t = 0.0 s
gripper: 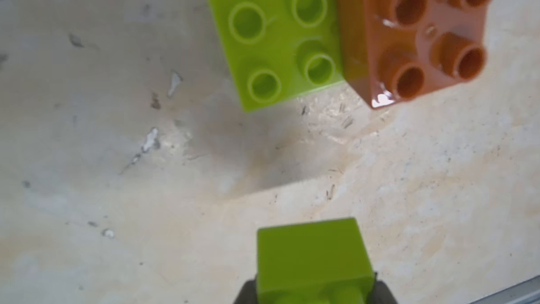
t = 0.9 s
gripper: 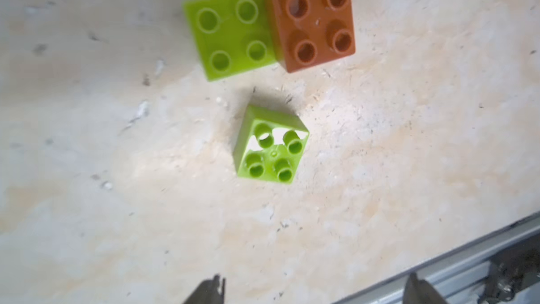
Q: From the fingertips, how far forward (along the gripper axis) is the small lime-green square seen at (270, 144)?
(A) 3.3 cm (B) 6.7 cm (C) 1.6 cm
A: (B)
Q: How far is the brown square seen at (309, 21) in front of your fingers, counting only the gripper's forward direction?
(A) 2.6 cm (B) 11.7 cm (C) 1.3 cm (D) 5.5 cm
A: (D)
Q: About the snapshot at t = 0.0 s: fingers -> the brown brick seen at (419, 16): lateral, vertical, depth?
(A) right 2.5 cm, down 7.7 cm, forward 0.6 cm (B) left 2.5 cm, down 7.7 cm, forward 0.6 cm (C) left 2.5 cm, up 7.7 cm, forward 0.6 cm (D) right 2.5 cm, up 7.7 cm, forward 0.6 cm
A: (D)
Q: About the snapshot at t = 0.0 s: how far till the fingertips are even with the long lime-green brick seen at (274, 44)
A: 1.7 cm
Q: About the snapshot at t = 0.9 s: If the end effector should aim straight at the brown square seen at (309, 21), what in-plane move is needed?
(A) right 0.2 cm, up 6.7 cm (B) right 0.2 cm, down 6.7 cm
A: (A)
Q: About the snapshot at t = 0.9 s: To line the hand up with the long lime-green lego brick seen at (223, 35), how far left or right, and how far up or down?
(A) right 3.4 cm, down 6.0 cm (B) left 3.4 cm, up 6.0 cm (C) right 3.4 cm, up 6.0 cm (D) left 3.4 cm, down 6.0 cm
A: (B)
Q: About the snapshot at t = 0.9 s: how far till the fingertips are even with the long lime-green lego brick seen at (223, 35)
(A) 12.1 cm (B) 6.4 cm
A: (B)
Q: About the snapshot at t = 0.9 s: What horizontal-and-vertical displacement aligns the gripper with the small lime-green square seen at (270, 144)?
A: left 1.7 cm, up 0.8 cm
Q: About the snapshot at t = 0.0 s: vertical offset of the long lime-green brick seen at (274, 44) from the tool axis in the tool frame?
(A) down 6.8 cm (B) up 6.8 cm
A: (B)
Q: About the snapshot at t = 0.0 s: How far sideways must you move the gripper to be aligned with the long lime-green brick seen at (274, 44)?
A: left 0.8 cm
